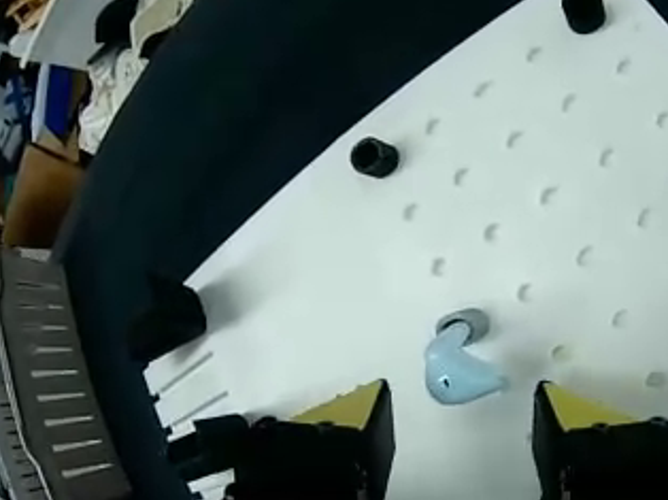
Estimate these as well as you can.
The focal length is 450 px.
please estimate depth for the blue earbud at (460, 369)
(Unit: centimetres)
Seen from the camera, the blue earbud at (460, 369) lies at a depth of 9.6 cm.
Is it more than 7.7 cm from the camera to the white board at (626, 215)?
Yes.
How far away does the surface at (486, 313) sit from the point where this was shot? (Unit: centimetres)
The camera is separated from the surface at (486, 313) by 12.3 cm.
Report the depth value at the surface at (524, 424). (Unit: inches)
The depth of the surface at (524, 424) is 4.5 in.
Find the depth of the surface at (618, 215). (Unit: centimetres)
Along the camera's viewing axis, the surface at (618, 215) is 10.0 cm out.
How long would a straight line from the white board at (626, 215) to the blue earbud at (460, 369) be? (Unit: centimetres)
A straight line from the white board at (626, 215) to the blue earbud at (460, 369) would be 6.0 cm long.
